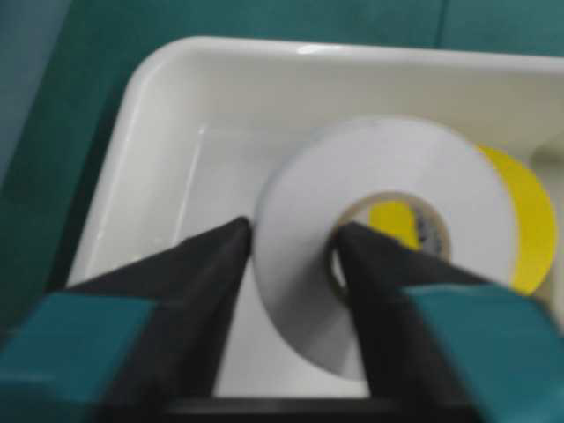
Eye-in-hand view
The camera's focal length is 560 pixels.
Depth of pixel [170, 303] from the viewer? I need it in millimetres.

93 mm.

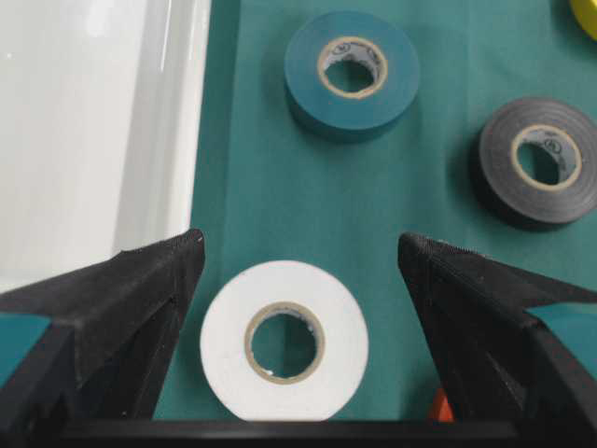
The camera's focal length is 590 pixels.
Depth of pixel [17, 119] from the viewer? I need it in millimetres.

309 mm.

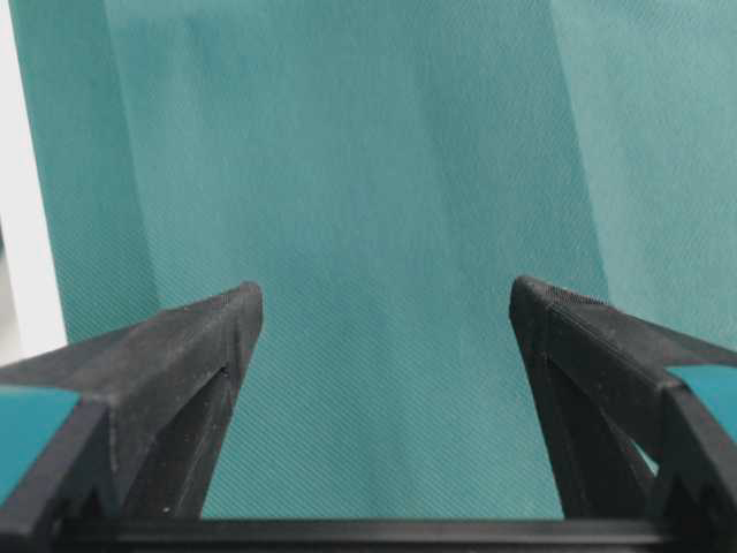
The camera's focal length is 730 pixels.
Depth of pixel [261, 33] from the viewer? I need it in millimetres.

226 mm.

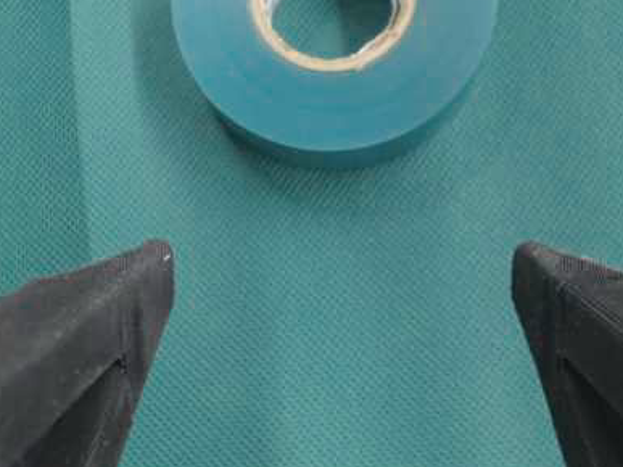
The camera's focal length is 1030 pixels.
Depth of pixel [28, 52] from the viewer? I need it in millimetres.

247 mm.

